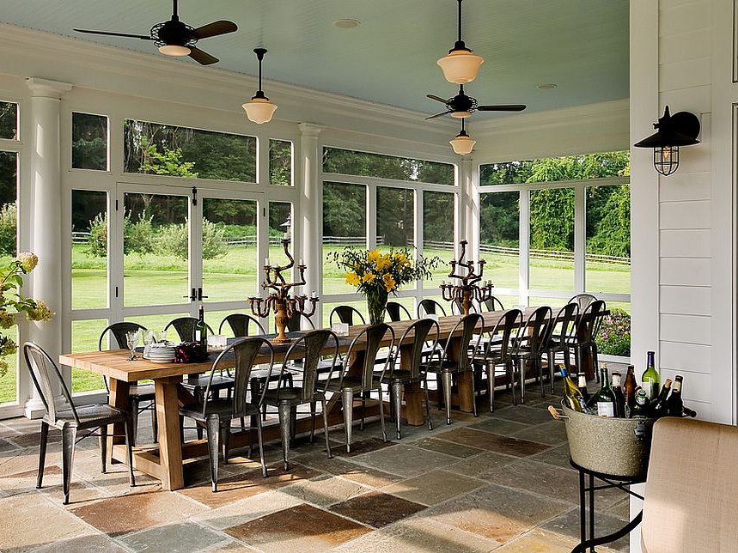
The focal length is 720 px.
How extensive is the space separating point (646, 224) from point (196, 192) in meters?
5.05

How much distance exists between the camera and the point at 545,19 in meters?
5.45

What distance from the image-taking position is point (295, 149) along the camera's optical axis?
8.16 metres

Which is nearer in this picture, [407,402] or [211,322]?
[407,402]

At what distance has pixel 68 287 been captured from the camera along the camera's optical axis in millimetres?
6283

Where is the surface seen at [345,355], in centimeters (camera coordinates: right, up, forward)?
(-18, -61, 555)

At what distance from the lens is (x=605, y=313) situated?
25.7 feet

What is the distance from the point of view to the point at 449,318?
23.6ft

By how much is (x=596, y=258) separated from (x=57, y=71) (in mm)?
6576

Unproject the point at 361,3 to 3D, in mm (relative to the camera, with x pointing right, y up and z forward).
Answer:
(-55, 1949, 5141)

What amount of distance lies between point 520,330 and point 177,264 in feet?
11.4

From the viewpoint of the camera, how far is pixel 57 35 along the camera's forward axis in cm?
604

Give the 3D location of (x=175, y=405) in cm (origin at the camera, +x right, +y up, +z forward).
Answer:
(-117, -78, 435)

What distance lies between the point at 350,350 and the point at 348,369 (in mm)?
688

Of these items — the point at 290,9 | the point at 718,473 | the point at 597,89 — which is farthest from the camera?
the point at 597,89

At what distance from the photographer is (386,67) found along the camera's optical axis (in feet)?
22.9

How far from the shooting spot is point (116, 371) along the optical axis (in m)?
4.12

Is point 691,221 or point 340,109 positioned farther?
point 340,109

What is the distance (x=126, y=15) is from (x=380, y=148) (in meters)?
4.23

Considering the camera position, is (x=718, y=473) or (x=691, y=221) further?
(x=691, y=221)

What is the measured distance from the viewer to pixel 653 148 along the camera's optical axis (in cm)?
308

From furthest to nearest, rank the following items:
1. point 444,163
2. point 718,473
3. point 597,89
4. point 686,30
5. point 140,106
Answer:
point 444,163 > point 597,89 > point 140,106 > point 686,30 > point 718,473

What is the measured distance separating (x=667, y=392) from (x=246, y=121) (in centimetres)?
586
